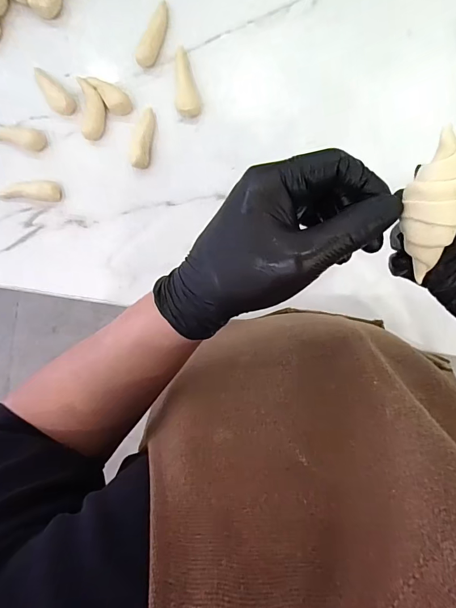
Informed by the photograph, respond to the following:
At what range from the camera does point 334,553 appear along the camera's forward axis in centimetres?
15.9

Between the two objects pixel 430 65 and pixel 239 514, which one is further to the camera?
pixel 430 65

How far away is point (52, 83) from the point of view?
54.2 cm

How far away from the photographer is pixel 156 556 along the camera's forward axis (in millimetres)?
154

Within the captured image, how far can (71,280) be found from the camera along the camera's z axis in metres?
0.555

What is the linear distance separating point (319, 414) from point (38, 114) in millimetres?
581

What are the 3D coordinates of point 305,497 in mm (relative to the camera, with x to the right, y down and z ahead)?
(36, 90, 182)

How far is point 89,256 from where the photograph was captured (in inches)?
21.74

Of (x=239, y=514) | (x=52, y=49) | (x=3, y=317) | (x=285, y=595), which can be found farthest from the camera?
(x=3, y=317)

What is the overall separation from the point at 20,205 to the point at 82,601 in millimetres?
561

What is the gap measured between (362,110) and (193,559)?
0.534 m

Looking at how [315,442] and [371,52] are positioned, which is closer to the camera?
[315,442]

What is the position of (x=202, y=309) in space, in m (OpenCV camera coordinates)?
(-0.016, 0.003, 0.237)

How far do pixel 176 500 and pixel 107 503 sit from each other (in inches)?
1.48

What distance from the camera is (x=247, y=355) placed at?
32.4cm

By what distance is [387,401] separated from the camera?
226 millimetres

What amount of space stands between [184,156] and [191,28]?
17.5 centimetres

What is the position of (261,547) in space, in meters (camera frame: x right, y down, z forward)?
(0.013, 0.099, 0.158)

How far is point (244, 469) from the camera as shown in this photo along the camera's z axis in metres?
0.194

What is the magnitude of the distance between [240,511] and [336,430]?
0.076m

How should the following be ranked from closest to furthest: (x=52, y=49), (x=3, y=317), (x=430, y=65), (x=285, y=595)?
1. (x=285, y=595)
2. (x=430, y=65)
3. (x=52, y=49)
4. (x=3, y=317)

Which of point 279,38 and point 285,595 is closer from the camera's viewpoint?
point 285,595

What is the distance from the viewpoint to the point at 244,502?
0.575 ft
